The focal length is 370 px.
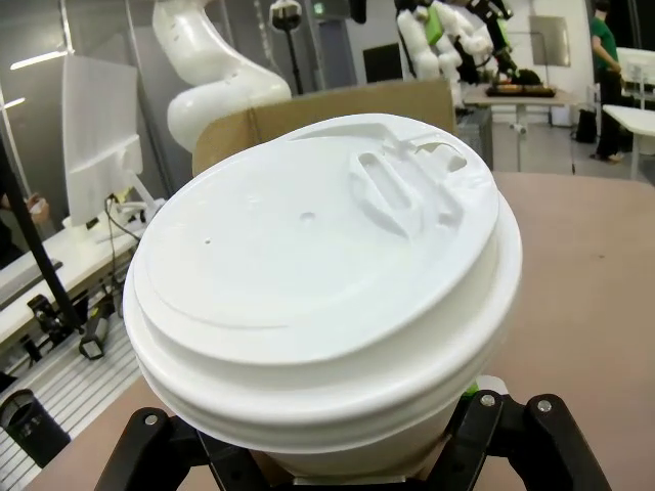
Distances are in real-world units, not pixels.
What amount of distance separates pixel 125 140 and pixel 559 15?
5.908m

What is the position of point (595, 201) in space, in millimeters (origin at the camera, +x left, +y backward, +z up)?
(-435, -493, 86)

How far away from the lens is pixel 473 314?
0.068 meters

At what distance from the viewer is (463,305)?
6.6 cm

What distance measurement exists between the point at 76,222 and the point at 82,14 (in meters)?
2.516

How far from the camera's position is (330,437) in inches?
2.41

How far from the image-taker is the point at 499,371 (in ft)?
0.874

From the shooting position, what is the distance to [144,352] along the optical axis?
2.85 inches

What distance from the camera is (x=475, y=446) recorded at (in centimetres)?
8.0

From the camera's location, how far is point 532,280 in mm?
358

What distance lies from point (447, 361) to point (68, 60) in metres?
0.794

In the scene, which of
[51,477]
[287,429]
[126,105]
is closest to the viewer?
[287,429]

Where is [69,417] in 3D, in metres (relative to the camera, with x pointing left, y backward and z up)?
(0.426, -0.466, -0.270)

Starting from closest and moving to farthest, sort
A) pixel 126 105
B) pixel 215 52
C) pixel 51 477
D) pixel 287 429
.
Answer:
1. pixel 287 429
2. pixel 51 477
3. pixel 215 52
4. pixel 126 105

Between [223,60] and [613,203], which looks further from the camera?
[223,60]

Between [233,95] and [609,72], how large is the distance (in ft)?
12.701

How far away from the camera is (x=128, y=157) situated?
3.076 ft

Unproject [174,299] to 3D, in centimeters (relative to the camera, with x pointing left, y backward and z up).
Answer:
(3.2, -7.4, -1.0)

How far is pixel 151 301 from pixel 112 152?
37.05 inches

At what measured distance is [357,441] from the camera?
63mm

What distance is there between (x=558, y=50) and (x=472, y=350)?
6.125 meters

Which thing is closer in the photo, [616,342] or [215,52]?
[616,342]

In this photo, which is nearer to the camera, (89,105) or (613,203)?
(613,203)
